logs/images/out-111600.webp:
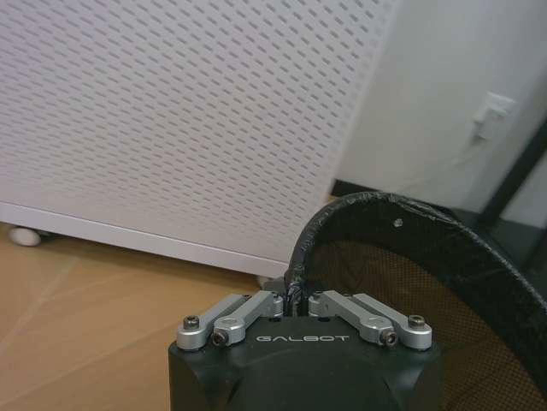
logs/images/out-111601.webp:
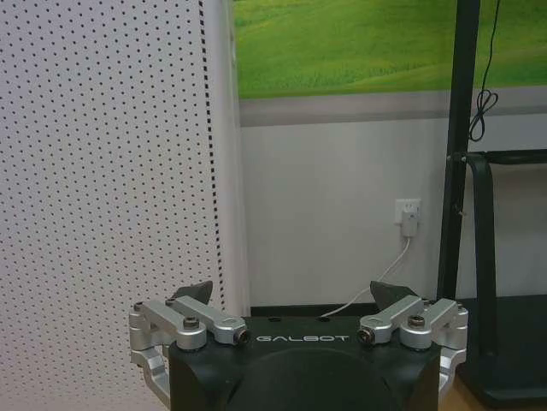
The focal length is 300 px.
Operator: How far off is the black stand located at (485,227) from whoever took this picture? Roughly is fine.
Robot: Approximately 67cm.
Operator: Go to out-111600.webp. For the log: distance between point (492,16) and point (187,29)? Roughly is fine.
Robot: They're about 72cm apart.
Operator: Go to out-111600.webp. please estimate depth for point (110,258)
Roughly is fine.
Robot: 48cm, roughly.
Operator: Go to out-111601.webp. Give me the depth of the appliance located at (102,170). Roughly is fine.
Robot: Somewhere near 44cm.
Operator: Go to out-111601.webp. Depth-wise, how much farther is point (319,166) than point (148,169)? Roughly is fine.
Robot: I'd say 42cm.
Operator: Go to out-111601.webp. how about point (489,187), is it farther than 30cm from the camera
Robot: Yes.
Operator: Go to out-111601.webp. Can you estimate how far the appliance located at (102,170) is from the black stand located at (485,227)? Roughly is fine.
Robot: About 78cm.
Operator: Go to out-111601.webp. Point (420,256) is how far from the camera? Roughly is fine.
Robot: The depth is 91cm.
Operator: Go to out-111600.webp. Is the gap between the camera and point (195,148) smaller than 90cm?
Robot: Yes.
